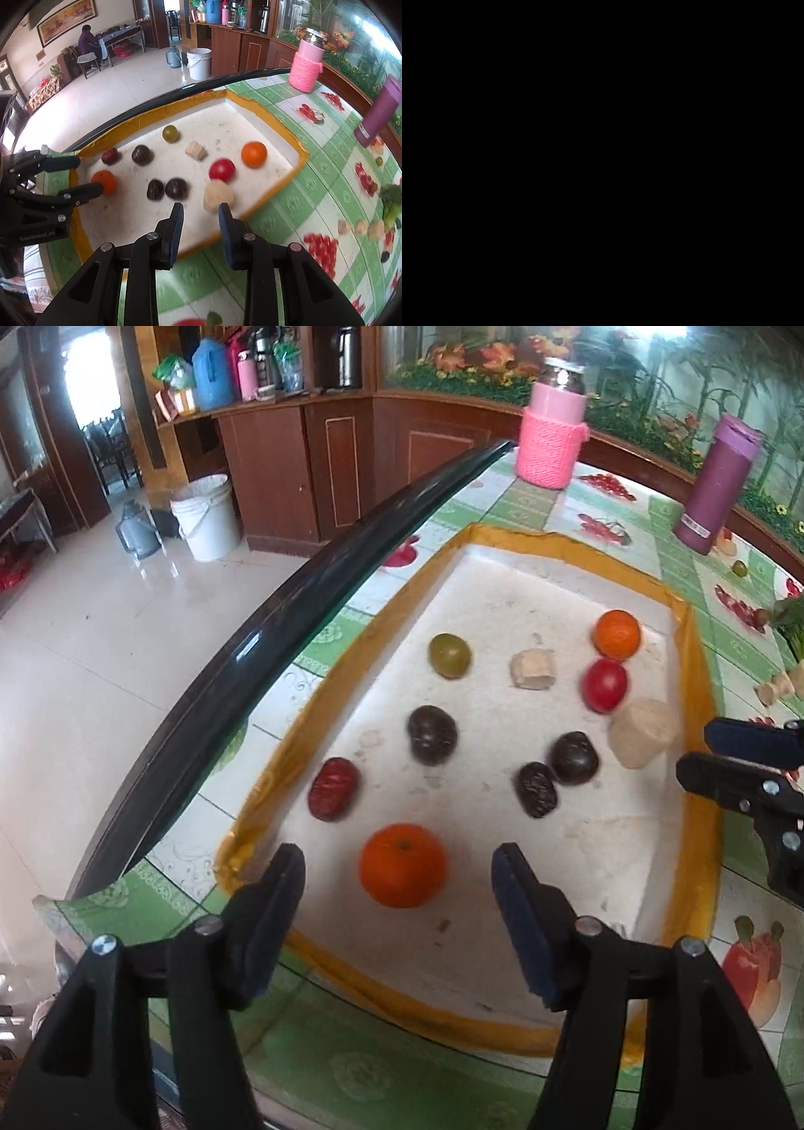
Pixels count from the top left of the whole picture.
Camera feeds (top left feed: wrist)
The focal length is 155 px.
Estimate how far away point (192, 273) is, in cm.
13.8
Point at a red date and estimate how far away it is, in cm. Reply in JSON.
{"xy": [110, 156], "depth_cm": 20.1}
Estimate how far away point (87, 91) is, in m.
1.907
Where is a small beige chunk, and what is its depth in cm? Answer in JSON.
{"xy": [196, 150], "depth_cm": 19.5}
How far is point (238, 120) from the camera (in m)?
0.248
